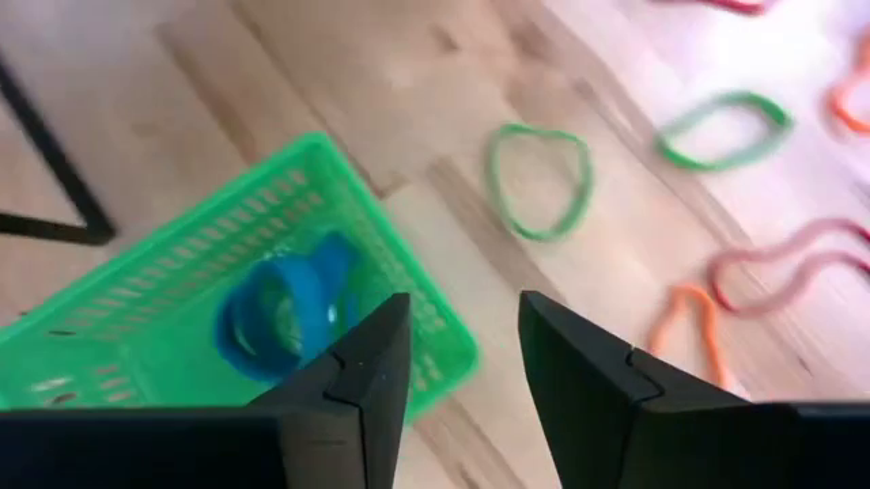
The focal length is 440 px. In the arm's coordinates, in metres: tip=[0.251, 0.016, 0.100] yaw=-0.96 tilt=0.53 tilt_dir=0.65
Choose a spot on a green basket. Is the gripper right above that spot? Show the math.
Green basket: at (113, 348)
Going straight down, the gripper lands at: (465, 321)
Offset right in the picture: about -0.162 m
Offset up in the picture: about -0.014 m
Picture right, in the arm's axes = (cos(yaw), sin(yaw)) = (cos(-0.96), sin(-0.96)) = (0.574, -0.819)
Picture up, in the arm's axes = (-sin(yaw), cos(yaw)) = (0.819, 0.574)
Move = offset right * picture right + offset up * picture up = -0.162 * (0.574, -0.819) + (-0.014) * (0.819, 0.574) = (-0.104, 0.125) m
New position = tip + move = (0.251, 0.016) + (-0.104, 0.125) = (0.147, 0.141) m
Length of the move = sqrt((-0.104)^2 + 0.125^2) = 0.163 m
Lined up (within 0.02 m)? 0.163 >= 0.02, so no
